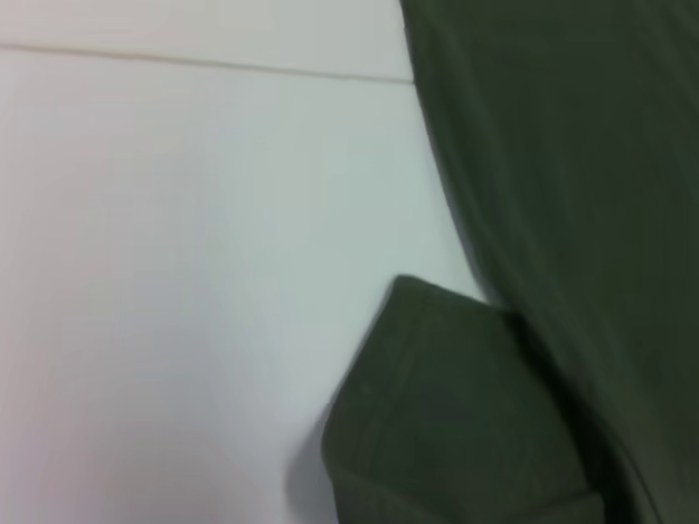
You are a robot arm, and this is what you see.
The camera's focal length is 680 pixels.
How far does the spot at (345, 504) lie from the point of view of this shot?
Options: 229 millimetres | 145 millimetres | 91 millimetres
229 millimetres
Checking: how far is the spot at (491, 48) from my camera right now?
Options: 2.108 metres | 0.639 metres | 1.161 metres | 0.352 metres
0.352 metres
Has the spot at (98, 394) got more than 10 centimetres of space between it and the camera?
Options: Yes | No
Yes
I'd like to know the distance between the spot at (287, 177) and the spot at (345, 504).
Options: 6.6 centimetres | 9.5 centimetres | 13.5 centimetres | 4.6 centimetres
13.5 centimetres
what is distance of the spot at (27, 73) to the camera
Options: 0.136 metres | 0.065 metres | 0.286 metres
0.286 metres
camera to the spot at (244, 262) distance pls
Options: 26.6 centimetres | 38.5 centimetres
26.6 centimetres
